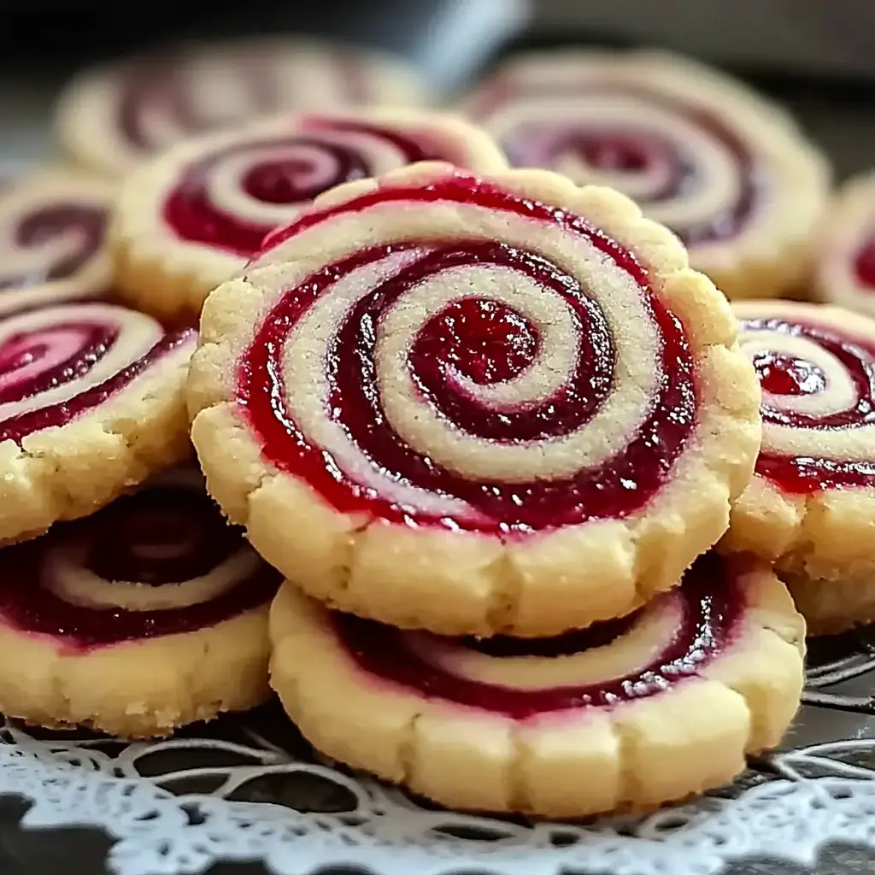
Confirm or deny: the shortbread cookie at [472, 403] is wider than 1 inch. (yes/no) yes
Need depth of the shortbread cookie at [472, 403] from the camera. 8.6 inches
